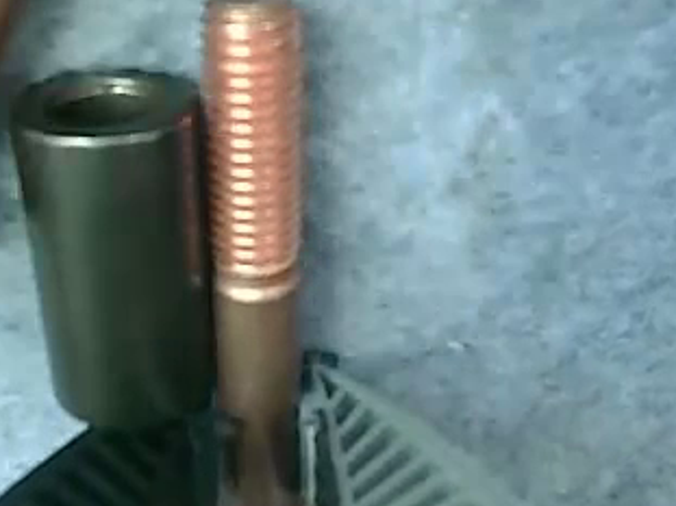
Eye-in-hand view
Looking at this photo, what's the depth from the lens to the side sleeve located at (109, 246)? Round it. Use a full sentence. Seen from the camera, the side sleeve located at (109, 246) lies at a depth of 9 cm.
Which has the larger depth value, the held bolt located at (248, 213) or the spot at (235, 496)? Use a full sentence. Depth comparison of the held bolt located at (248, 213) and the spot at (235, 496): the farther is the spot at (235, 496).
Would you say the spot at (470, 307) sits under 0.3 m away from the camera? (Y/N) Y
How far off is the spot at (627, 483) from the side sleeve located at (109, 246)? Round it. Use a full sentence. Measured in 3D, the distance from the side sleeve located at (109, 246) to the spot at (627, 483) is 9 cm.
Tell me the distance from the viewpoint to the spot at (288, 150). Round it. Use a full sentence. From where the picture was taken, the spot at (288, 150) is about 9 cm away.
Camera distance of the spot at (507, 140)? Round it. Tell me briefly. The spot at (507, 140) is at a depth of 11 cm.
